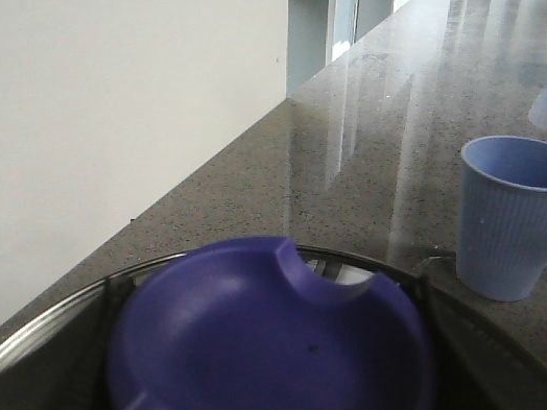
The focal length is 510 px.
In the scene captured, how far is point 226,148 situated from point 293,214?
14.7 centimetres

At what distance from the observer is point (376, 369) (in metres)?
0.085

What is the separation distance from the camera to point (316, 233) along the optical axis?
46.4 centimetres

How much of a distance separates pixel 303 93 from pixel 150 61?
344 mm

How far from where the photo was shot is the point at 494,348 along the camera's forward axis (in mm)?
80

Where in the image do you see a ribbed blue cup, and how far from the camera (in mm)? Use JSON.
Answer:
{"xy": [515, 216], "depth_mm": 346}

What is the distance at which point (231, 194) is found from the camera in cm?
51.2

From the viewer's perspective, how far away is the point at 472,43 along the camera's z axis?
993 millimetres

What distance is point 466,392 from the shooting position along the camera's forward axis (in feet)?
0.246

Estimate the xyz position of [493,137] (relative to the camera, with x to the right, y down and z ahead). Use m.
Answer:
(0.164, -0.051, 0.385)

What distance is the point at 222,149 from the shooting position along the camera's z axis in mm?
589

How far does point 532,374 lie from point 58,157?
0.362 m

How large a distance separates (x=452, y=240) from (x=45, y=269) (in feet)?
1.092

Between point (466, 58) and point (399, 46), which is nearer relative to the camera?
point (466, 58)

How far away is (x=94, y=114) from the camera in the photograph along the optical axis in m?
0.399

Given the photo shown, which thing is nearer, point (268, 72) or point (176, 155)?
point (176, 155)

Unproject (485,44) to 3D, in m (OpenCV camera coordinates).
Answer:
(0.410, -0.311, 0.986)
